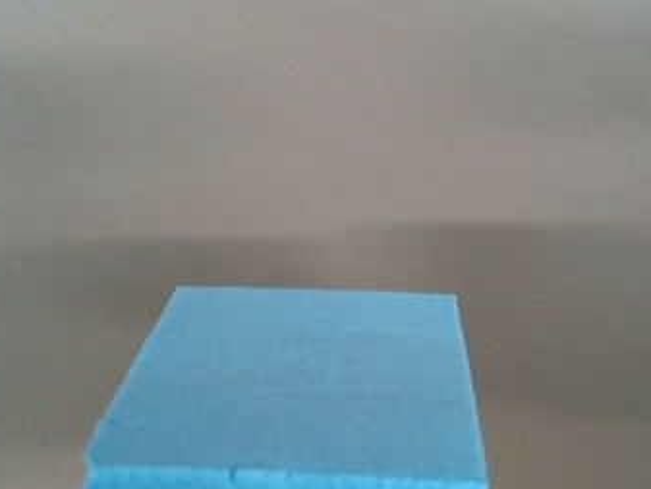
[INFO] measured depth of the blue block at x=290, y=447: 5 inches
[INFO] camera range to the point at x=304, y=22: 8 inches
[INFO] the point at x=362, y=296 distance from viewpoint: 6 inches
[INFO] the point at x=474, y=439 camera distance: 5 inches
